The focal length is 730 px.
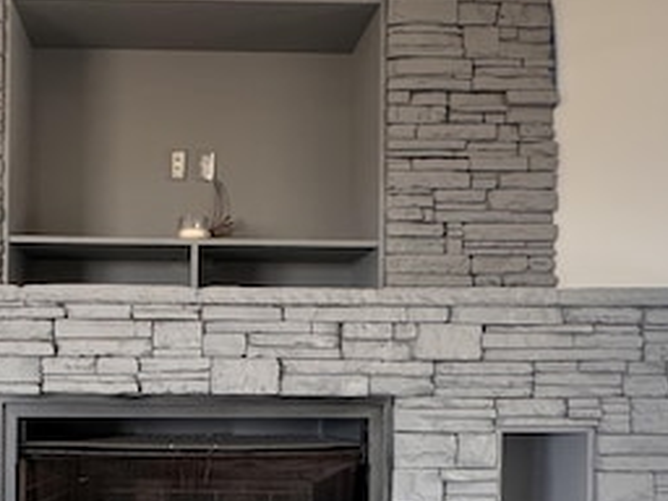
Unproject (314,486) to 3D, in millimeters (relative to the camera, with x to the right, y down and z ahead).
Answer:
(-62, 724, 2163)

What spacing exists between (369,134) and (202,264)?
73 centimetres

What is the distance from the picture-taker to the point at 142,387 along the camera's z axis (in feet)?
6.55

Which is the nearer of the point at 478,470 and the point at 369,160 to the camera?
the point at 478,470

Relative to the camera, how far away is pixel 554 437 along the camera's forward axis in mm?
2509

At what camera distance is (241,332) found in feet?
6.84

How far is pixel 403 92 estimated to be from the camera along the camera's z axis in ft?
8.47

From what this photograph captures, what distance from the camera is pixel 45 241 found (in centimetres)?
219

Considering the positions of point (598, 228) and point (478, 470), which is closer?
point (478, 470)

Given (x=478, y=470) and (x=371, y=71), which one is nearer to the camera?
(x=478, y=470)

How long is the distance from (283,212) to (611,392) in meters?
1.27

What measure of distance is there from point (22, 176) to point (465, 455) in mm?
1717

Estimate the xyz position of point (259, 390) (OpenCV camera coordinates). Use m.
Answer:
(-0.22, 0.41, 2.07)

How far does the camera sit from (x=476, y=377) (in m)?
2.23

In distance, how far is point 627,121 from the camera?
8.55ft

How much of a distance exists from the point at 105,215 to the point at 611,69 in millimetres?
1764

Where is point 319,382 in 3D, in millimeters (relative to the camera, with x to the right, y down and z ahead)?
(-49, 389, 2113)

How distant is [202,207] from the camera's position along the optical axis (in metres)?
2.77

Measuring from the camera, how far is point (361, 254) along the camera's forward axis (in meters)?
2.60

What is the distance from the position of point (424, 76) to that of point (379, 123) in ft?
0.66

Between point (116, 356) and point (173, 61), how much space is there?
4.31 ft
